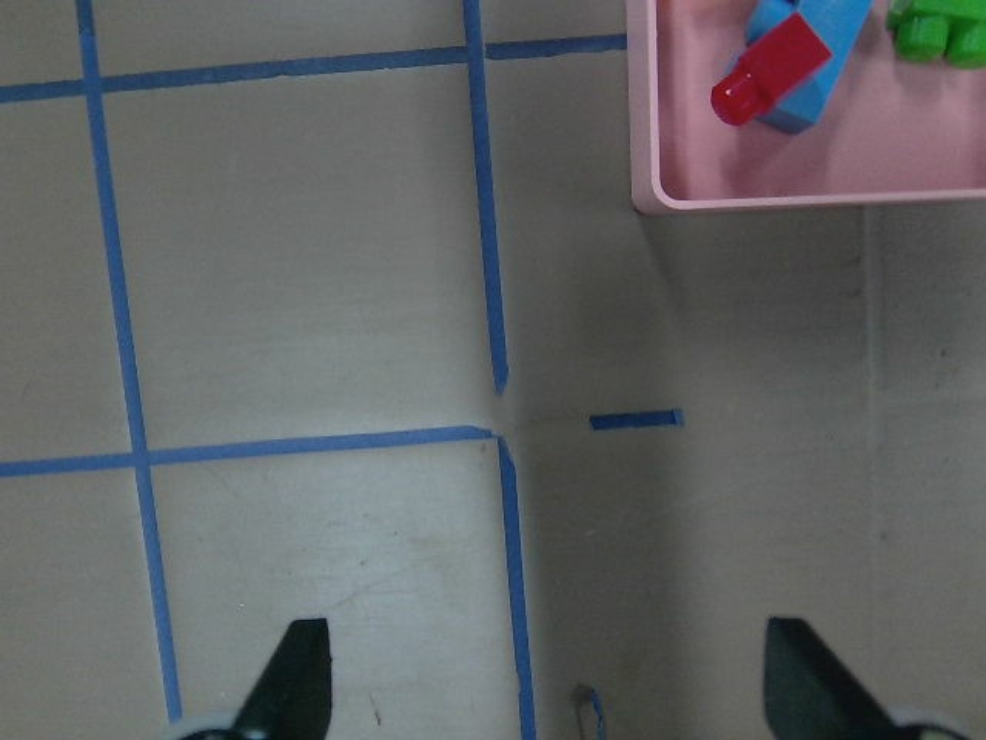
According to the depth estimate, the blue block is 40.6 centimetres from the camera.
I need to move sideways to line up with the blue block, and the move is 17.9 centimetres right.
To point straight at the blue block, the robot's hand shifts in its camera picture up.
